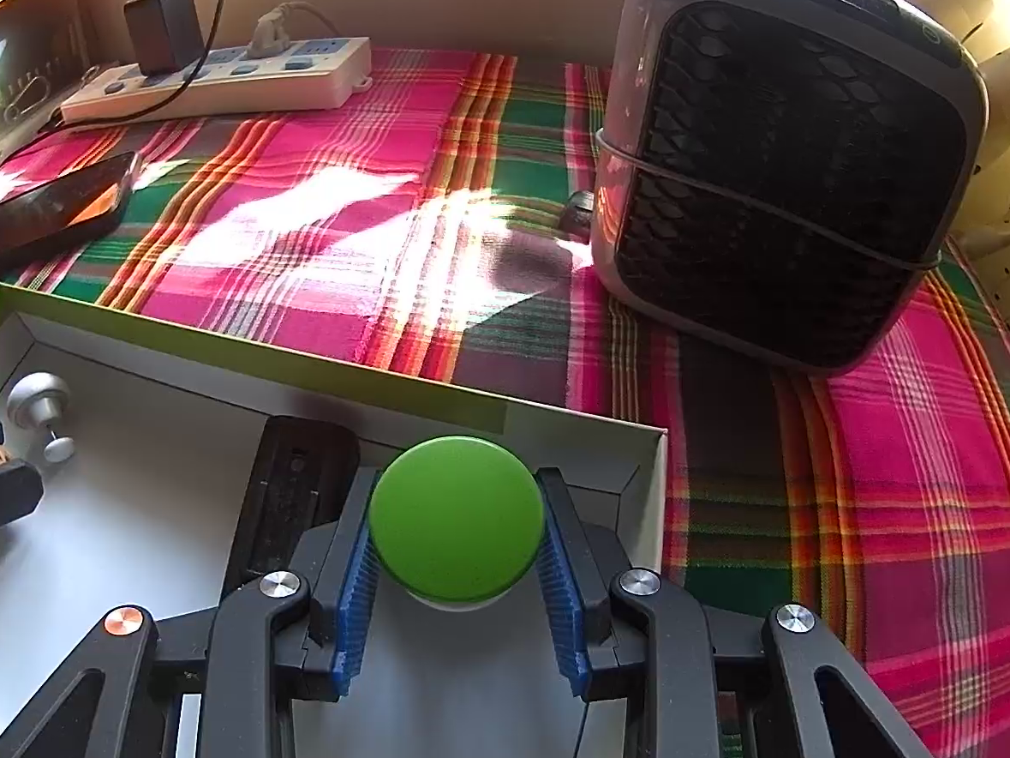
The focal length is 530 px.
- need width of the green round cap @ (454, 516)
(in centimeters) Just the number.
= 3.3
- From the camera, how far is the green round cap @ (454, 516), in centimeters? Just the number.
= 9.5
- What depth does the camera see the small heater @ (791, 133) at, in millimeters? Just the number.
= 108
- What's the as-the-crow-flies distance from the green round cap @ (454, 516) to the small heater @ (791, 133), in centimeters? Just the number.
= 12.4
